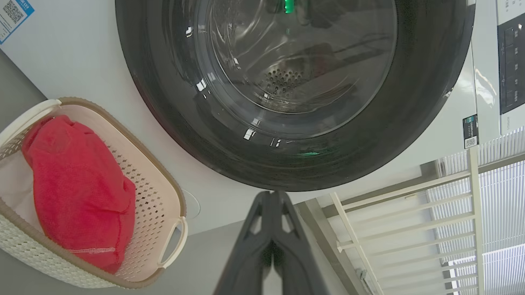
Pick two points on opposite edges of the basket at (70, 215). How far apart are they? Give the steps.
Actual span ≈ 24.9 cm
Edges: (30, 265), (134, 137)
Span in the image = √((134 − 30)² + (265 − 137)²) = 165 px
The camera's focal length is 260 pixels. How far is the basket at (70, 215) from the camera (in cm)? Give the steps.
Distance from the camera = focal length × actual span / span in the image = 260 × 24.9 / 165 = 39.2 cm
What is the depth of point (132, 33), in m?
0.369
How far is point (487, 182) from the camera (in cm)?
170.5
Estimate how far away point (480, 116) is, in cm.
44.3
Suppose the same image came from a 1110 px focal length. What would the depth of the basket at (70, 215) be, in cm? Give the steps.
Distance from the camera = focal length × actual span / span in the image = 1110 × 24.9 / 165 = 167.5 cm
